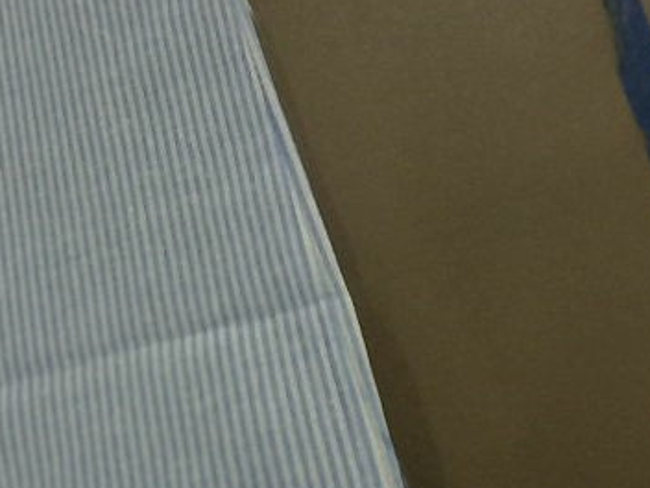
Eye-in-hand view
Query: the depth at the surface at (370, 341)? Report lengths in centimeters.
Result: about 18.0 centimeters
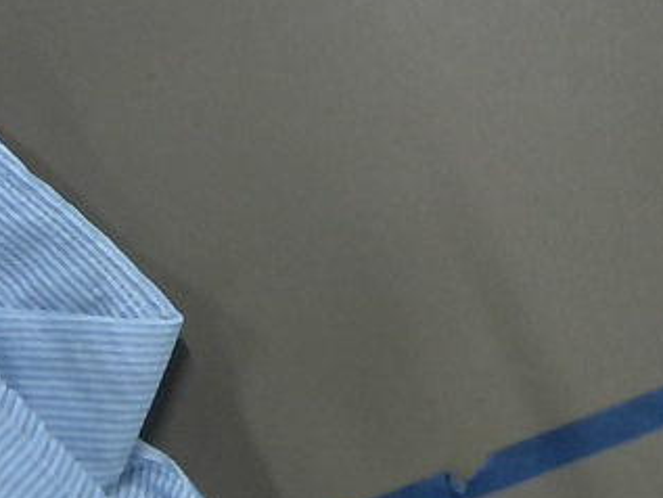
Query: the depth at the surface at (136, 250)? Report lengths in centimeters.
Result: about 27.2 centimeters
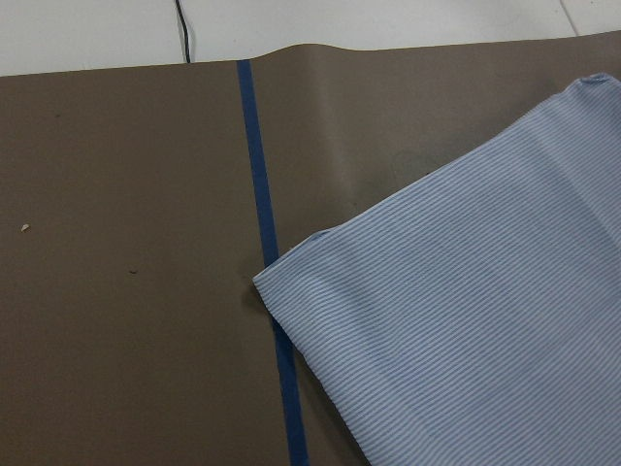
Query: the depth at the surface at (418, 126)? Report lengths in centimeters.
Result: about 34.0 centimeters
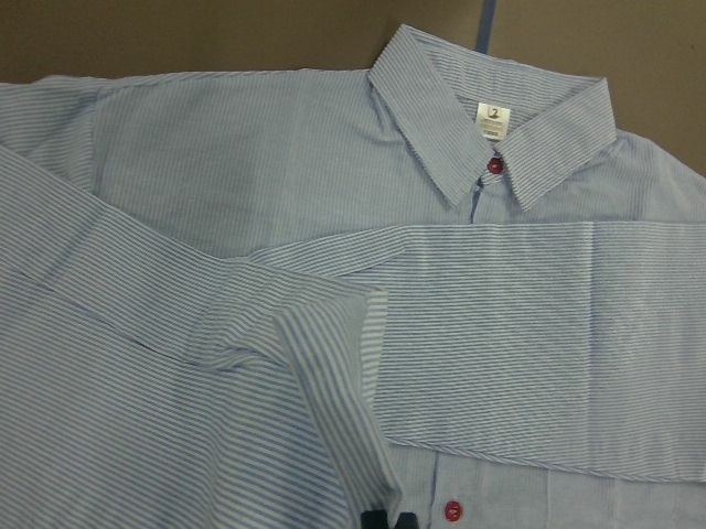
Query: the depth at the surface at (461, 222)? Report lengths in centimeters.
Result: about 36.2 centimeters
